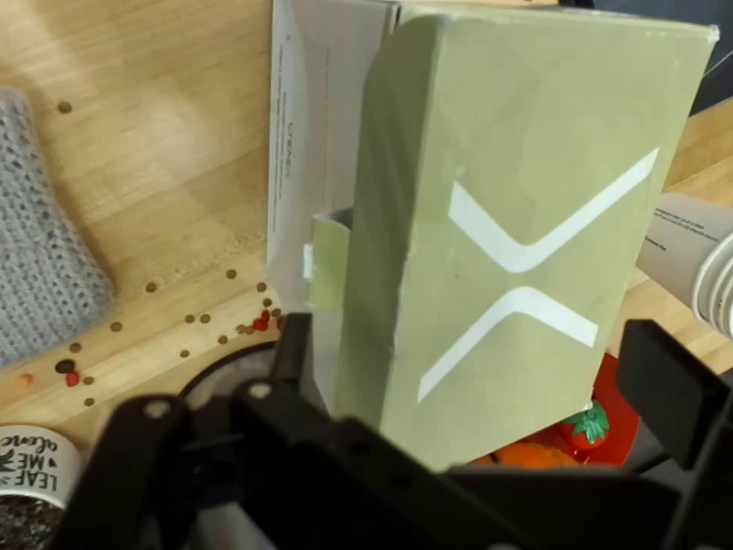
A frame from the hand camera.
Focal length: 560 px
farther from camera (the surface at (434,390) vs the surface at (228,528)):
The surface at (228,528).
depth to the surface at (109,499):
8.3cm.
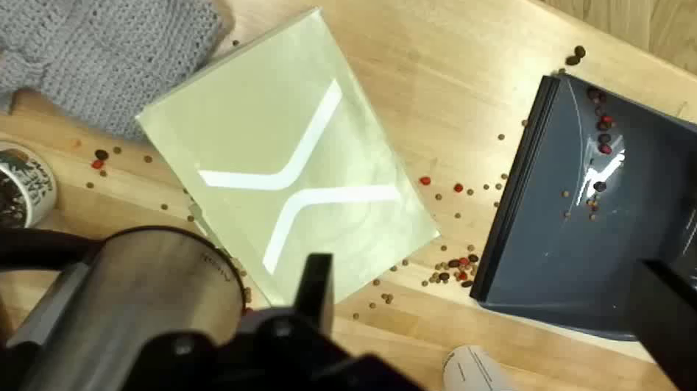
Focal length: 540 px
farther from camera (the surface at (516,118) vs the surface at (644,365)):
The surface at (644,365).
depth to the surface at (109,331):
36.2cm.
